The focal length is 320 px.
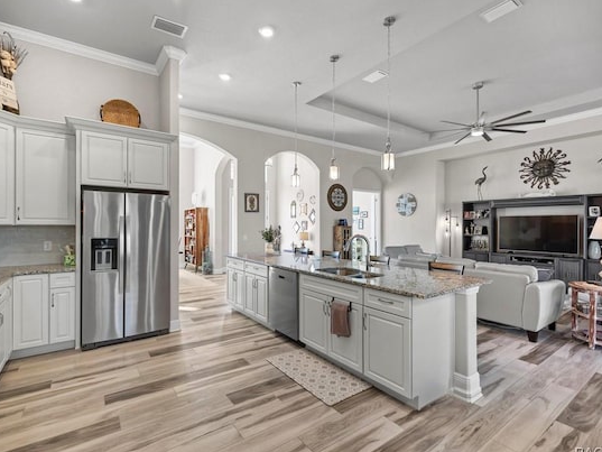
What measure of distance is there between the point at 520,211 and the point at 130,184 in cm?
758

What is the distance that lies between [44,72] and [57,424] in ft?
12.0

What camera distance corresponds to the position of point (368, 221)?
1046 cm

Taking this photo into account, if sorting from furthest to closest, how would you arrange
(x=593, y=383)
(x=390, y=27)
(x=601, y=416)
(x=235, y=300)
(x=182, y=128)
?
(x=182, y=128) > (x=235, y=300) > (x=390, y=27) > (x=593, y=383) > (x=601, y=416)

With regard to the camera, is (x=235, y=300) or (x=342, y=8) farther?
(x=235, y=300)

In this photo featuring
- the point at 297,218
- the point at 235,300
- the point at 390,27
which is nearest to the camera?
the point at 390,27

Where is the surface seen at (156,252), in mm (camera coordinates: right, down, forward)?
(-1674, 314, 3737)

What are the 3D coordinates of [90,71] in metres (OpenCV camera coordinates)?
(-2.57, -1.89, 3.94)

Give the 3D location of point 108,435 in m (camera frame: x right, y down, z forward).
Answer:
(-1.25, 1.36, 2.08)

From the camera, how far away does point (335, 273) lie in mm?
3308

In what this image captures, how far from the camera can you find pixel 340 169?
839 centimetres

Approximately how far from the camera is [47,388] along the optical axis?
2635 millimetres

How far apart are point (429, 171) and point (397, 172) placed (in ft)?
3.60

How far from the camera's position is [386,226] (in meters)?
9.68

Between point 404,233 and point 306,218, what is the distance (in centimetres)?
279

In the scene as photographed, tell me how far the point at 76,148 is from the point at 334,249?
5.96 metres

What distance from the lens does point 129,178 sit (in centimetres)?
366

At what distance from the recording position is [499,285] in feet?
12.8

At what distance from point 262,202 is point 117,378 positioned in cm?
446

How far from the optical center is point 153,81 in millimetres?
4338

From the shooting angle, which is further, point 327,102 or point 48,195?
point 327,102

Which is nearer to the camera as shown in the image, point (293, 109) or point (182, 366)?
point (182, 366)

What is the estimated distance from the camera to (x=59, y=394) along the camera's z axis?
2554mm
